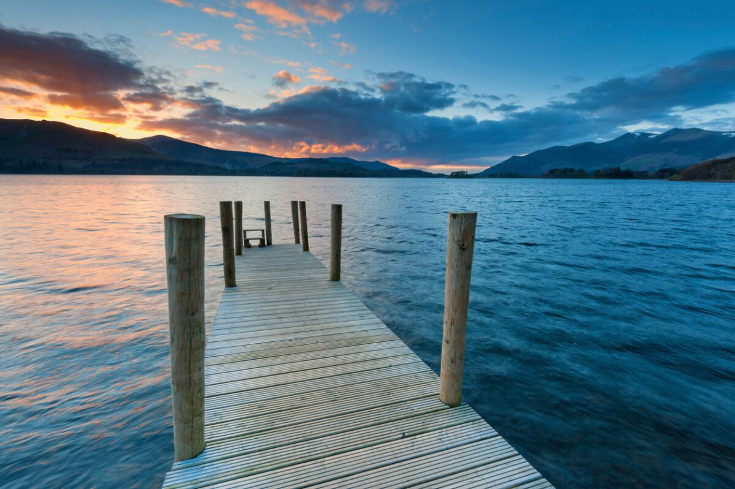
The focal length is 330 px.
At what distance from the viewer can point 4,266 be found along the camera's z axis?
45.9ft

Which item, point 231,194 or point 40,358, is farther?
point 231,194

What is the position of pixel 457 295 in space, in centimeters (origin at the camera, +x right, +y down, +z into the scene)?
(101, 57, 372)

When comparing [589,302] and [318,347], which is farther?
[589,302]

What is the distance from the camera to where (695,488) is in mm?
4094

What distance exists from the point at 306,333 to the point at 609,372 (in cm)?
614

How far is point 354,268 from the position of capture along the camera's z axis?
15.2 m

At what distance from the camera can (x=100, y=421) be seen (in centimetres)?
511

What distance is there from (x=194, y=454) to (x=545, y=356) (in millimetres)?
6963

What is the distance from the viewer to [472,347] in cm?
768

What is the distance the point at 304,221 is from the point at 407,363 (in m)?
9.23

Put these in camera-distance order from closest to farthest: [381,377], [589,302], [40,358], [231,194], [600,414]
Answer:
[381,377], [600,414], [40,358], [589,302], [231,194]

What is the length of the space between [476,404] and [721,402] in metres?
4.42

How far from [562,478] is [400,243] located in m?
17.6

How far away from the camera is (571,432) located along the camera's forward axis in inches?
196

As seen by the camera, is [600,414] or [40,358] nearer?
[600,414]

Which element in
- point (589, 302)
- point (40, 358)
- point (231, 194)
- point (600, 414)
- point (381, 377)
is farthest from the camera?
point (231, 194)

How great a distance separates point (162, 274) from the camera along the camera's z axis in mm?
13781

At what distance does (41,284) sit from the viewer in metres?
11.8

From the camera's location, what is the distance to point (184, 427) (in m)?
3.04

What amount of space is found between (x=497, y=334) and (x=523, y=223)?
25949 millimetres

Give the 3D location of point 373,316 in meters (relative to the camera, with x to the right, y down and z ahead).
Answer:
(0.13, 1.49, 6.79)

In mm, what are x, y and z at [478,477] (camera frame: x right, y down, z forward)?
(972, 2038, 2875)
